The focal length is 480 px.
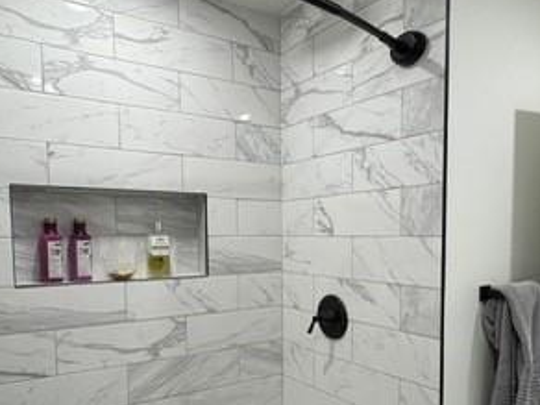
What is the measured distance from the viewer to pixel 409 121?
1.52 m

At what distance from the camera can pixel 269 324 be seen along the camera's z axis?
200cm

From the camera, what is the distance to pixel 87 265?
1.71 metres

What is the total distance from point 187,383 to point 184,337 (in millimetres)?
182

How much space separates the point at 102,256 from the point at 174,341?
1.34 feet

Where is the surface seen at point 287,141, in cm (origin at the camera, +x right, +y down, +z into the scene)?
(8, -24, 207)

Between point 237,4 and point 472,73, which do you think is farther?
point 237,4

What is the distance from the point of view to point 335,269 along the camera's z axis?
5.76 feet

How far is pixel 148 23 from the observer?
6.03 feet

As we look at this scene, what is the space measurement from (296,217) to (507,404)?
40.5 inches

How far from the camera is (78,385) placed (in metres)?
1.59

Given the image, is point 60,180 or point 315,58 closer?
point 60,180

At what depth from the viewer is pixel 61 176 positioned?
1.63m

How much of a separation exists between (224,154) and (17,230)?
30.7 inches

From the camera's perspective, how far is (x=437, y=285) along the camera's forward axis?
1376mm

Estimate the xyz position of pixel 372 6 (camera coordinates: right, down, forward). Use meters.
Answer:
(0.35, -0.63, 1.69)

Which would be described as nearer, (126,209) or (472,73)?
(472,73)

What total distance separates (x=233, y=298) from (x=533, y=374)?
111 cm

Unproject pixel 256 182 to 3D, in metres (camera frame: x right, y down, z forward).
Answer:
(-0.05, -0.07, 2.02)

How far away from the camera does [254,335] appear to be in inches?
77.1

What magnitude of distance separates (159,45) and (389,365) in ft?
4.54
